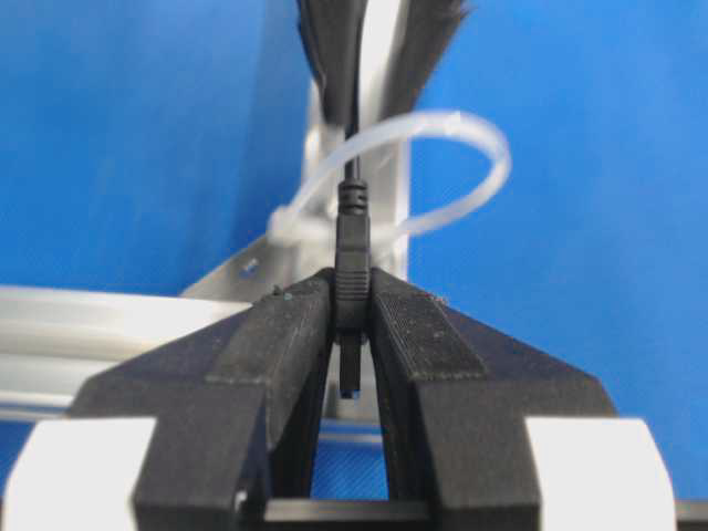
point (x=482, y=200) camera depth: 0.229 m
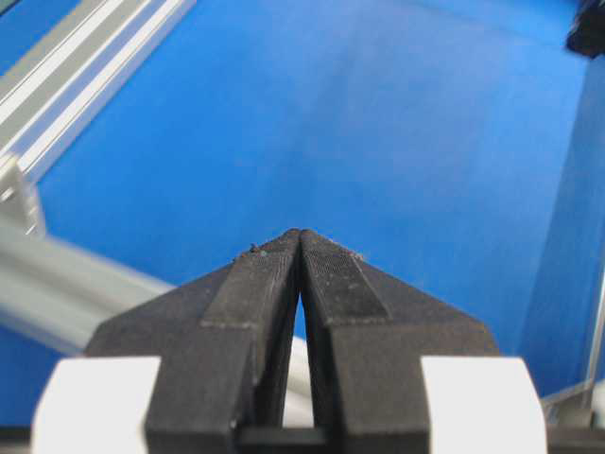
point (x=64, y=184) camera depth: 0.272 m
